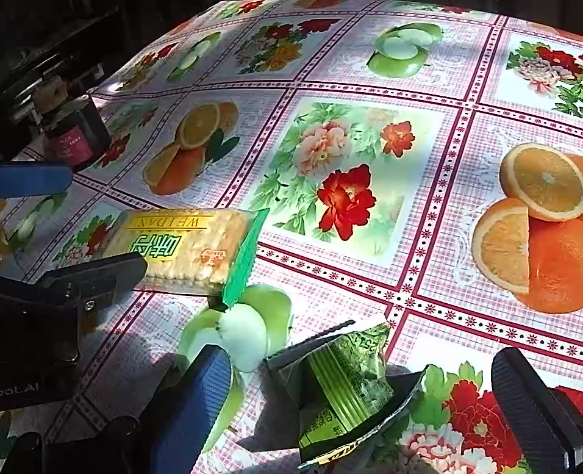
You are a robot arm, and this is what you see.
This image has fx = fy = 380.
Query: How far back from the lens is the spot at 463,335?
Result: It's 14.1cm away.
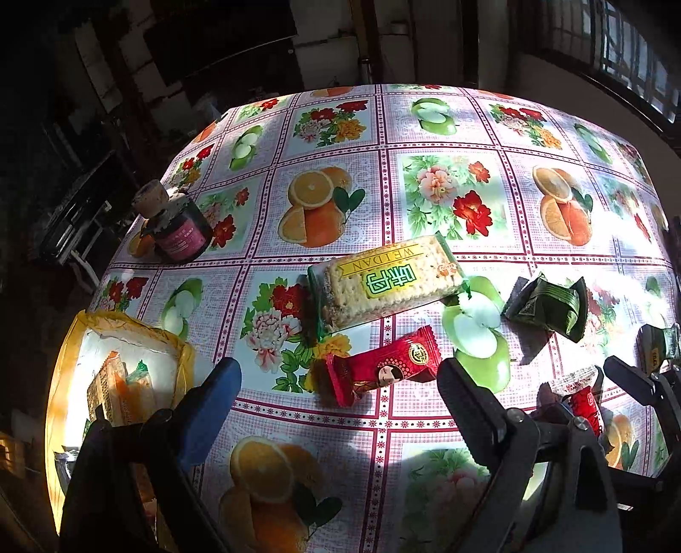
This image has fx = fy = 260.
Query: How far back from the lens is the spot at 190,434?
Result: It's 6.4cm away.
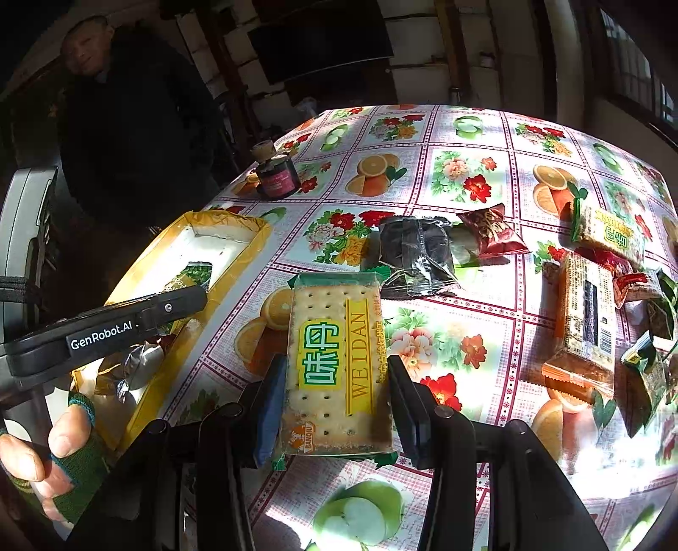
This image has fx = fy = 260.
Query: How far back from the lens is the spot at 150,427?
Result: It's 6.2cm away.
